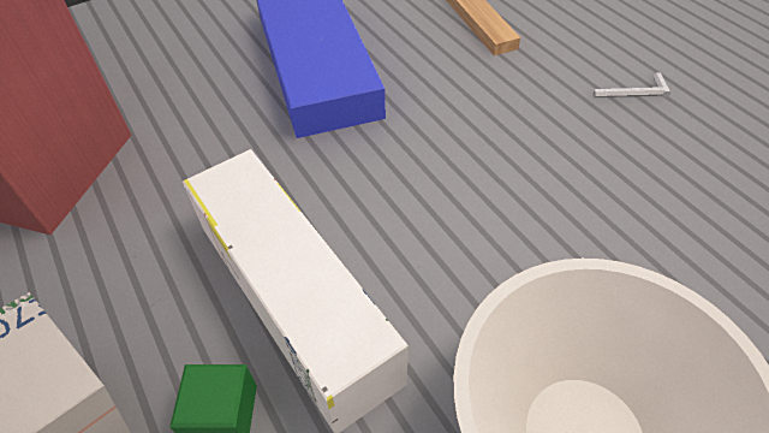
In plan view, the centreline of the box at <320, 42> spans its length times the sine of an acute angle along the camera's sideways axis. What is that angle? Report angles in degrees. 16
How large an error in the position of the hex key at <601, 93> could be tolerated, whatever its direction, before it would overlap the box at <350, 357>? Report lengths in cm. 20.1
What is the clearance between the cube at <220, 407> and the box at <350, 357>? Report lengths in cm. 1.6
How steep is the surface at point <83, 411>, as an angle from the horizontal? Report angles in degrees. 90
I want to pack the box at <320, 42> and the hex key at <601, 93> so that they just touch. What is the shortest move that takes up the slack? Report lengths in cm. 12.8
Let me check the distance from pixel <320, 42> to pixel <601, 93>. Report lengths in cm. 17.3
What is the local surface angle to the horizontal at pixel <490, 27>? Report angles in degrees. 1
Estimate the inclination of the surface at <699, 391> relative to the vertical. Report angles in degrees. 33
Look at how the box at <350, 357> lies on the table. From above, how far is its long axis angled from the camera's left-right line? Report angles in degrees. 55
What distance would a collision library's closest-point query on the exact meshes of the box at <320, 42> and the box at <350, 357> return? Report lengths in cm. 4.7
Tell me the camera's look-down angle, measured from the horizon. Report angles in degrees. 52
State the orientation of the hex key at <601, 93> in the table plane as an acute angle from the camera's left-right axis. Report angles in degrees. 1
